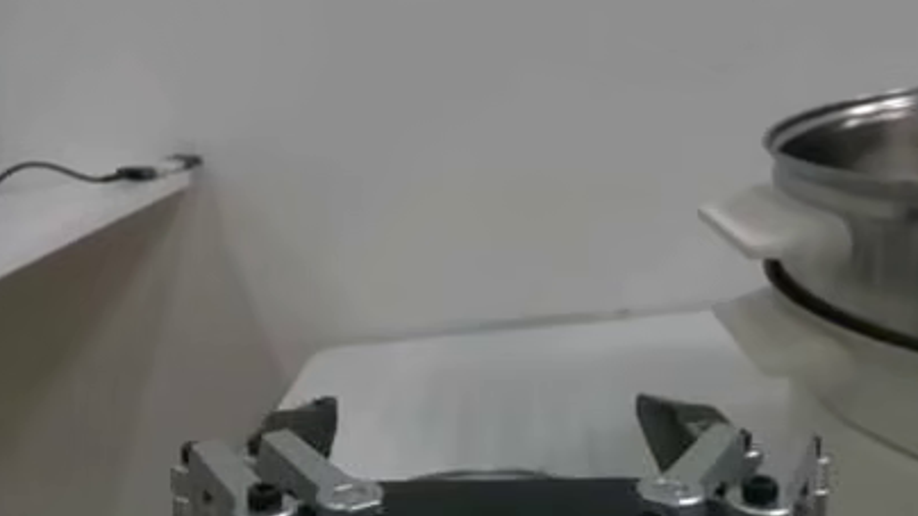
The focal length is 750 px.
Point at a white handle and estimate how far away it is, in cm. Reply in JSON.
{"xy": [773, 228], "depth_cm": 34.6}
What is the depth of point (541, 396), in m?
0.625
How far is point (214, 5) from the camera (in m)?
0.730
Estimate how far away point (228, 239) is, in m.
0.790
